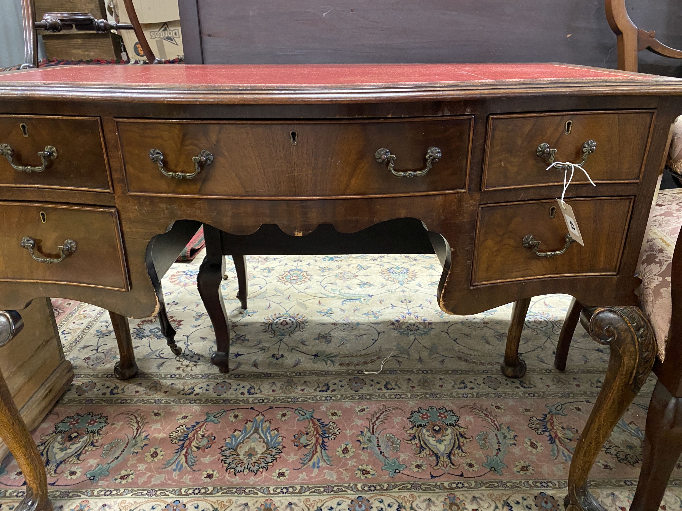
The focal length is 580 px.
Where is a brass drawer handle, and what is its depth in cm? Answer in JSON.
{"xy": [391, 161], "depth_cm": 82.3}
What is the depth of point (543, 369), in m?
1.499
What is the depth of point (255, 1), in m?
1.402
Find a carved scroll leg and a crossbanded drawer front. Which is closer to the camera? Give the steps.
Carved scroll leg: at (215, 296), depth ≈ 140.2 cm
Crossbanded drawer front: at (297, 157), depth ≈ 82.3 cm
Comparison: 82.3 < 140.2
Closer to the camera: crossbanded drawer front
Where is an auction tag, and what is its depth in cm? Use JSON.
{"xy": [571, 221], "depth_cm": 87.0}
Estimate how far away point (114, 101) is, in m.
0.794
